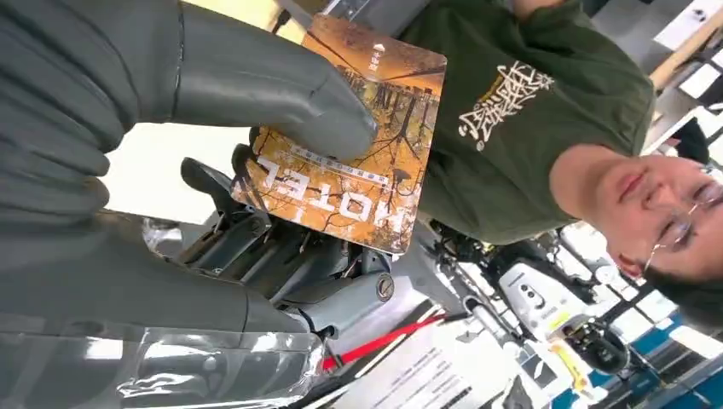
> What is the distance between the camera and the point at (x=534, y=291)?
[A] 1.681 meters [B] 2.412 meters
A
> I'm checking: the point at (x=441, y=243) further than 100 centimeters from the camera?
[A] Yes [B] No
A
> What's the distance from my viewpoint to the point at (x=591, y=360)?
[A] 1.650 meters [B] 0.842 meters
A
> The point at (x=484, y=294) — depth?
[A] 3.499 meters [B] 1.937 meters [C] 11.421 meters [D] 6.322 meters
B
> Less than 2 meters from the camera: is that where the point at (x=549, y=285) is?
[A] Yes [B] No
A
